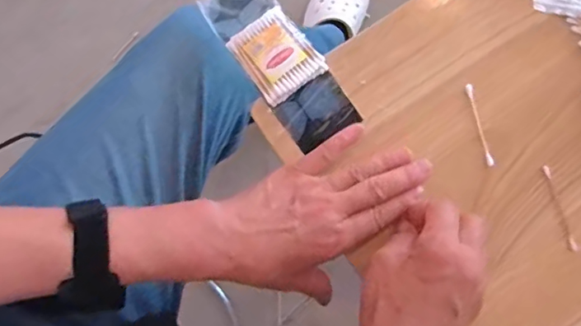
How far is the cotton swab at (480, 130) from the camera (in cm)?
45.6
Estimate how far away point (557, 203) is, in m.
0.438
